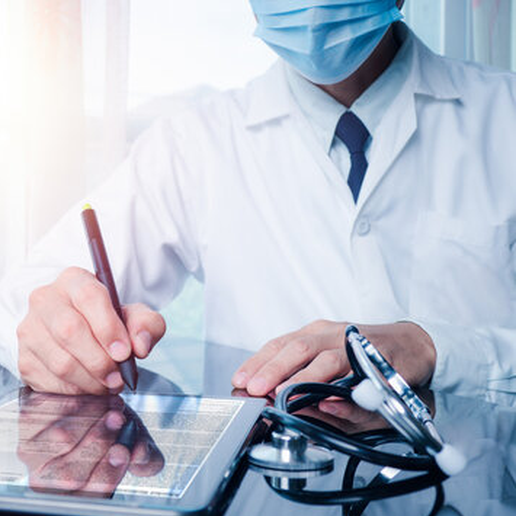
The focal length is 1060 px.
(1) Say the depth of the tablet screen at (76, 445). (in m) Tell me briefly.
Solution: The tablet screen at (76, 445) sits 0.595 m from the camera.
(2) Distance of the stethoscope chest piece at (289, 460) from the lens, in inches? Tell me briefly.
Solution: The estimated depth of the stethoscope chest piece at (289, 460) from the camera is 22.5 in.
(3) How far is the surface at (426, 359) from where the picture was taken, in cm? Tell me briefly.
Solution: In this image, the depth of the surface at (426, 359) is roughly 83.8 cm.
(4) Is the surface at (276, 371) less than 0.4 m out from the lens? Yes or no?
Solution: no
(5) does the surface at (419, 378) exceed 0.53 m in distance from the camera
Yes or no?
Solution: yes
